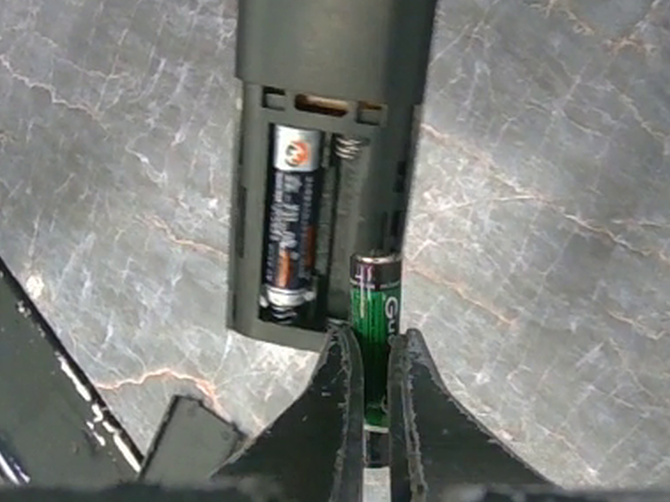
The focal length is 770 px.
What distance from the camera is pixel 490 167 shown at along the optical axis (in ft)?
0.98

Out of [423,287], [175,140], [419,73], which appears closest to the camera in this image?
[419,73]

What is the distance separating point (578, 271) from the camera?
286 millimetres

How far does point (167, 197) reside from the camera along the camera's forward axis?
36.0cm

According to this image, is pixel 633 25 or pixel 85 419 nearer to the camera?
pixel 633 25

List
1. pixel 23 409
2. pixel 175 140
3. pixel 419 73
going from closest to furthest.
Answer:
pixel 419 73 → pixel 175 140 → pixel 23 409

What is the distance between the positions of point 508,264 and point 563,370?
46 millimetres

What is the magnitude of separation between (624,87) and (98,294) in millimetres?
256

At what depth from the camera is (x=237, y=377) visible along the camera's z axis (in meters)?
0.34

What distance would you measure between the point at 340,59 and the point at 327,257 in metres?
0.04

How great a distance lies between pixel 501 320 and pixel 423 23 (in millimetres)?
175

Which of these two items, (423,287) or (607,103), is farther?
(423,287)

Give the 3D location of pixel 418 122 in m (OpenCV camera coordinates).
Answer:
(0.017, -0.026, 0.155)

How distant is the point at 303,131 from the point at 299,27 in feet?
0.07

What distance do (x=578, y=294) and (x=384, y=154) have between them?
0.16m

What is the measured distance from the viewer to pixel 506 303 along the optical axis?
0.975ft

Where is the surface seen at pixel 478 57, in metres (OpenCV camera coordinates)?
(0.057, -0.077, 0.302)

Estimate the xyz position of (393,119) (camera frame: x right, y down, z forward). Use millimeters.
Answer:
(12, -26, 152)

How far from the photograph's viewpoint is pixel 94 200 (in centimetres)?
37.7

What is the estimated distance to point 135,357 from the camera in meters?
0.37

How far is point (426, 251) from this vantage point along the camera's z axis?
0.31 m

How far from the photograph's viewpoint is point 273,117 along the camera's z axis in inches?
6.16

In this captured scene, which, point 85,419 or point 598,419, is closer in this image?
point 598,419
